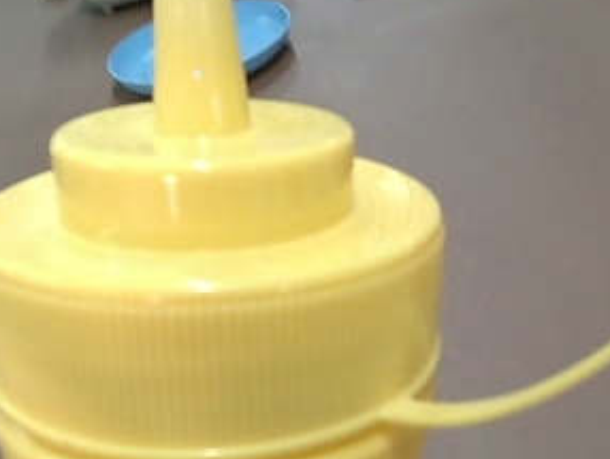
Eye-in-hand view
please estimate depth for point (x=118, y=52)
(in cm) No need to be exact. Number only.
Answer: 91
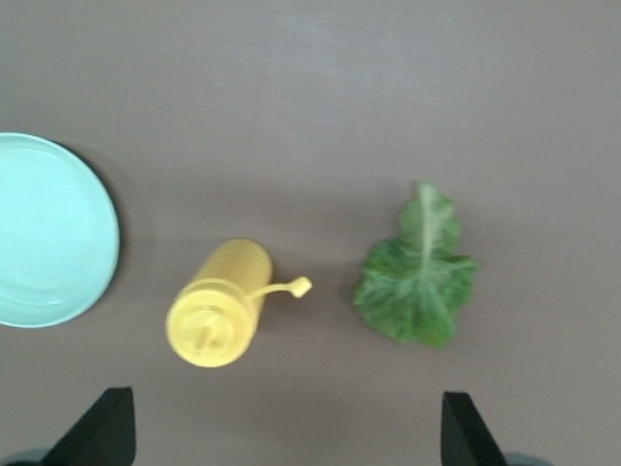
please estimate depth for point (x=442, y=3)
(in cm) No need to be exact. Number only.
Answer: 48
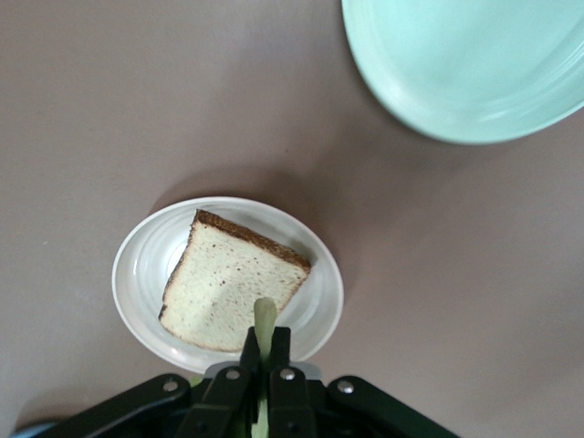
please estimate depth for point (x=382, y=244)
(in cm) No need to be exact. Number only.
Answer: 31
